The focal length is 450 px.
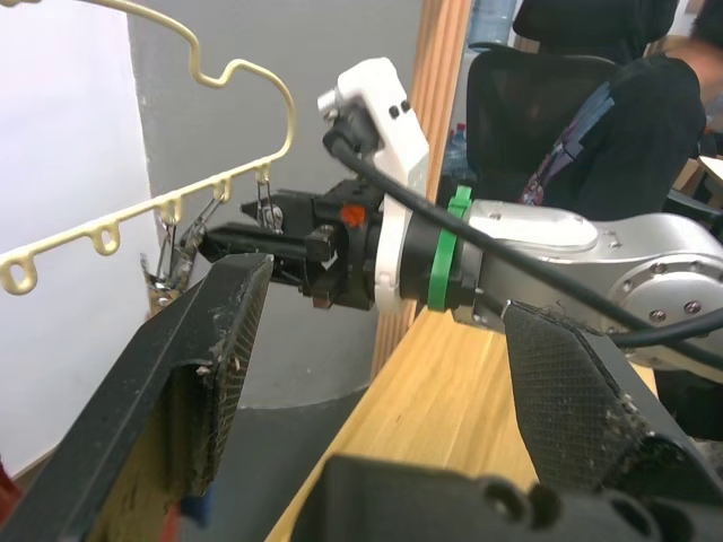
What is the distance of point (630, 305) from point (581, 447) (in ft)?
0.45

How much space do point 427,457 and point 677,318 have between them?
253 mm

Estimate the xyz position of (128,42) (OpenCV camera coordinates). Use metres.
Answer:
(-0.464, -0.462, 0.875)

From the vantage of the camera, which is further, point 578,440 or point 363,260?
point 363,260

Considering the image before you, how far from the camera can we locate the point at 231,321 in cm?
6.9

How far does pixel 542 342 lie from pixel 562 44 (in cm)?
101.3

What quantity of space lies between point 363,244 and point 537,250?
7.5 centimetres

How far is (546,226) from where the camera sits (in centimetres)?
19.5

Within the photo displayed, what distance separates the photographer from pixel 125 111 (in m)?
0.90

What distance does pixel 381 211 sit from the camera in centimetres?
19.9

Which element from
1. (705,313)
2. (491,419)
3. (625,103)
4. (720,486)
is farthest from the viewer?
(625,103)

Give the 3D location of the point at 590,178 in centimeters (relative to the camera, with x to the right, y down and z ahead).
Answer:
(42.8, -17.6, 82.0)

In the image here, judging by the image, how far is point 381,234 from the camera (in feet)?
0.64

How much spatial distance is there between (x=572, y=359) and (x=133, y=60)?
3.341ft

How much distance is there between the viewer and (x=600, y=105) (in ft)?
2.64

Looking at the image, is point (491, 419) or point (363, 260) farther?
point (491, 419)

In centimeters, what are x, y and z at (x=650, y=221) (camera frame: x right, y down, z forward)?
(13.1, -2.3, 19.8)

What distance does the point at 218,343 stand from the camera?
0.07 meters

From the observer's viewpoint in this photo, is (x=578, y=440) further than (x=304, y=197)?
No

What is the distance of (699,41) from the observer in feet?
2.71

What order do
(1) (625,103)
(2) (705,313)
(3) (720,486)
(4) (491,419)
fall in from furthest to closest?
(1) (625,103), (4) (491,419), (2) (705,313), (3) (720,486)

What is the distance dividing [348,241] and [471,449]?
0.859 ft

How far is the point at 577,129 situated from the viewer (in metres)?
0.83
